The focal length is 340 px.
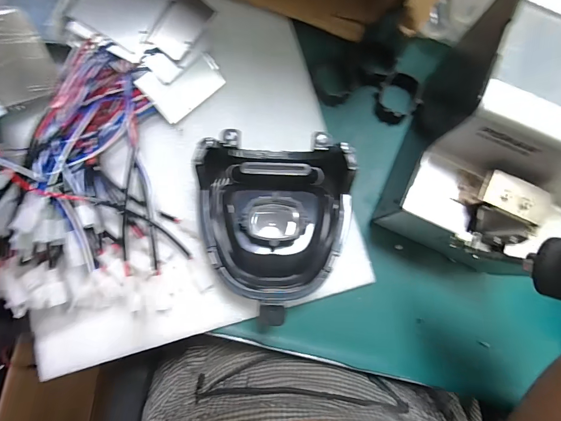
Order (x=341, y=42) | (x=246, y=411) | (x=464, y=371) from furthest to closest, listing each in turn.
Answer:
1. (x=341, y=42)
2. (x=464, y=371)
3. (x=246, y=411)

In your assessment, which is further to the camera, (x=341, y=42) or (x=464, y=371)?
(x=341, y=42)

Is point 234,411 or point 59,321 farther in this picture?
point 59,321

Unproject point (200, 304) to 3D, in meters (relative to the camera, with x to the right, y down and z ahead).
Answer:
(-0.072, 0.085, 0.306)

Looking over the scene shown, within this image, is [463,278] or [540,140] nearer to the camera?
[540,140]

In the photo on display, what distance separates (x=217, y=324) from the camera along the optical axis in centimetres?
31.0

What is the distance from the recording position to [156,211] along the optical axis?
30.6cm

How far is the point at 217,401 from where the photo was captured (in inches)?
11.85

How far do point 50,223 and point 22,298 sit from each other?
6.0 centimetres

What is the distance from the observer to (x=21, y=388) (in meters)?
0.56

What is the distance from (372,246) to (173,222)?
7.55 inches

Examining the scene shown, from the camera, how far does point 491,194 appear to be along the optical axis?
9.46 inches

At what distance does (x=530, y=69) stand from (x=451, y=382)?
0.910 ft

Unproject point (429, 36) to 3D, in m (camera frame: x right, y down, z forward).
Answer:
(0.155, -0.182, 0.356)

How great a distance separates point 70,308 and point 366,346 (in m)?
0.28

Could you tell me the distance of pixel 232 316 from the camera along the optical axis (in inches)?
12.17

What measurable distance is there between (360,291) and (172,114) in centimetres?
24.9

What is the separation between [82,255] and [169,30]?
217 millimetres

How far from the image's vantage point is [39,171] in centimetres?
26.8

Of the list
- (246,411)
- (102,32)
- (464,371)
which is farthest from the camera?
(464,371)

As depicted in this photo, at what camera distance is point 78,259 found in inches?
10.97

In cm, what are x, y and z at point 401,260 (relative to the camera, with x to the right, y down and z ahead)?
(11.9, 4.9, 33.5)

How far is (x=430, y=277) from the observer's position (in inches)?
13.14
